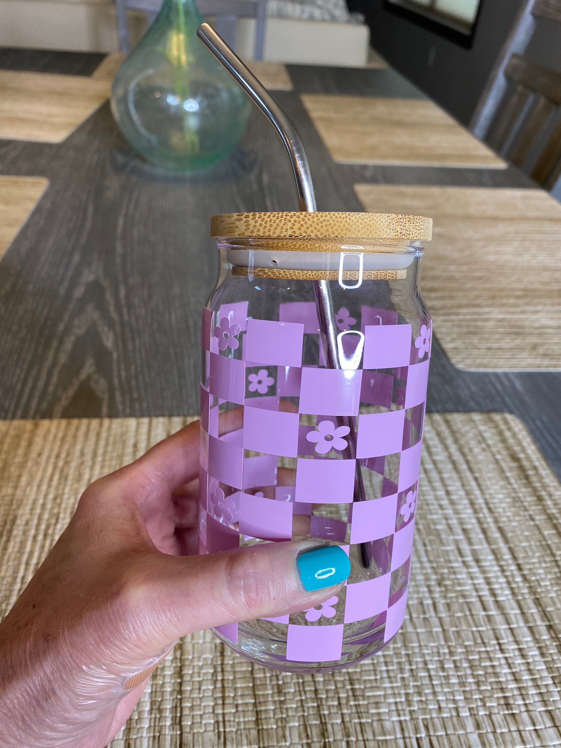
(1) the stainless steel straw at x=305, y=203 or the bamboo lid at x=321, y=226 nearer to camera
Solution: The bamboo lid.
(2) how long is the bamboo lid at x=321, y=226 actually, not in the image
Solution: 6.5 cm.
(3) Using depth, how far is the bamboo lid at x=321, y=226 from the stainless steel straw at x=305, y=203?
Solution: 4.3 cm.
